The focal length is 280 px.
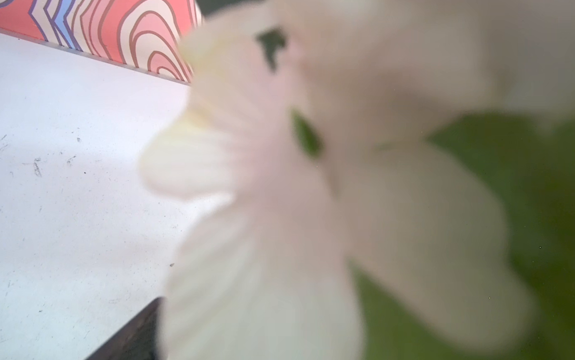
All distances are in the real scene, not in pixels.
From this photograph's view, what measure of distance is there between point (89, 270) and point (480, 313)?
0.29m

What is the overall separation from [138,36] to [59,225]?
0.32m

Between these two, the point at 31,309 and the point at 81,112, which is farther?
the point at 81,112

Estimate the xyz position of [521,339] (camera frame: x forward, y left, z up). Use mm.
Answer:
(56, -48, -30)

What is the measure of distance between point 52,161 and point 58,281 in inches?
4.82

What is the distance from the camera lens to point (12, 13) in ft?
1.27

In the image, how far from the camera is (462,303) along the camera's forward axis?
0.06m

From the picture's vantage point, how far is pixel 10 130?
297 mm

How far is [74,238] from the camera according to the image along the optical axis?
26.5 cm

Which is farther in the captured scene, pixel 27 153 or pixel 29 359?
pixel 27 153

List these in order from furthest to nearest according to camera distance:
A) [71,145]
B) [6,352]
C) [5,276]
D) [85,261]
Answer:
[71,145]
[85,261]
[5,276]
[6,352]

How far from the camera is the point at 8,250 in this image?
0.24 meters

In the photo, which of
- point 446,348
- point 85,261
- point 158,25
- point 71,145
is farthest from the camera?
point 158,25

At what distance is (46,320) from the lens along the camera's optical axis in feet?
0.74

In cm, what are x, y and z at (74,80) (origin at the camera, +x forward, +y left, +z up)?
(37.9, 27.8, 12.4)

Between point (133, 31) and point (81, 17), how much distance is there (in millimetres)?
65

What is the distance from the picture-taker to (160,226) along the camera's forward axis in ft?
1.01

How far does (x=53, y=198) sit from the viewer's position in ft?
0.91

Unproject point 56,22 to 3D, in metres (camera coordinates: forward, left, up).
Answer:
(0.409, 0.330, 0.213)

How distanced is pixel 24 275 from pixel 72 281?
3.0 centimetres

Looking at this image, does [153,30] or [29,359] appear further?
[153,30]

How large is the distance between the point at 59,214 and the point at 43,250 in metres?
0.03

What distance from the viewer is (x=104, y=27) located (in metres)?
0.43
